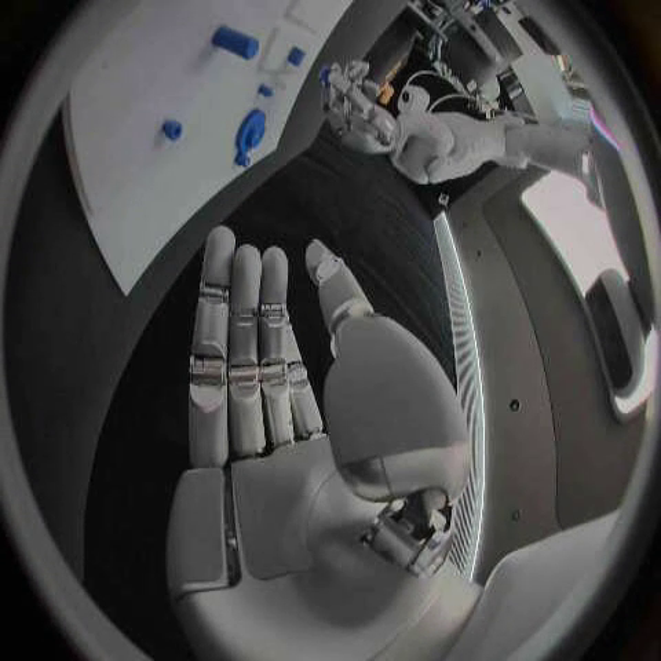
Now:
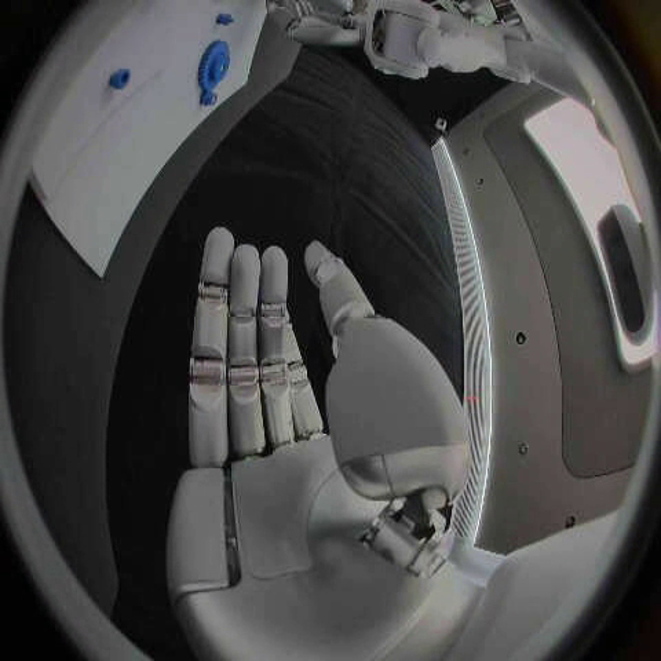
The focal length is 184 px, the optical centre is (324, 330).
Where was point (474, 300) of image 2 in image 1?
[468, 367]
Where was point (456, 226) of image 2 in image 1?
[453, 295]
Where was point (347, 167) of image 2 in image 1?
[354, 236]
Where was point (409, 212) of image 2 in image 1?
[409, 283]
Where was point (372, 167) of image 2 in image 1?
[377, 238]
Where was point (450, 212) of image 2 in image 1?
[448, 283]
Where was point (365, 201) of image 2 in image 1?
[369, 270]
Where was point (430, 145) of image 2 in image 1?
[431, 218]
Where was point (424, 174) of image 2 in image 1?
[425, 245]
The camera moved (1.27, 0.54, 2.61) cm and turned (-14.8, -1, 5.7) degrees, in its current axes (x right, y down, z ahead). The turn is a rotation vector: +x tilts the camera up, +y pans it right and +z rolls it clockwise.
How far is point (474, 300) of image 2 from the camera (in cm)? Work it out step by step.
Match in image 1: (468, 367)
Lens distortion: too large to triangulate
Estimated depth ≈ 127.2 cm
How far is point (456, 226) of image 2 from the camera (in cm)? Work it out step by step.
Match in image 1: (453, 295)
Lens distortion: too large to triangulate
Estimated depth ≈ 153.3 cm
